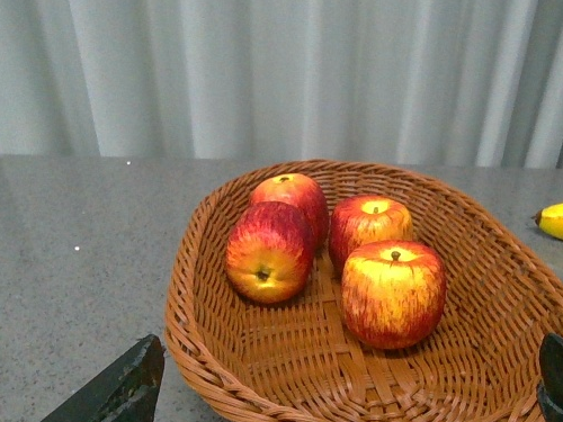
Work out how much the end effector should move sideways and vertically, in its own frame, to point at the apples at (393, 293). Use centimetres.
right by 4.3 cm; down by 8.4 cm
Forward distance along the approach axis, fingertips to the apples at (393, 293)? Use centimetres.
13.5 cm
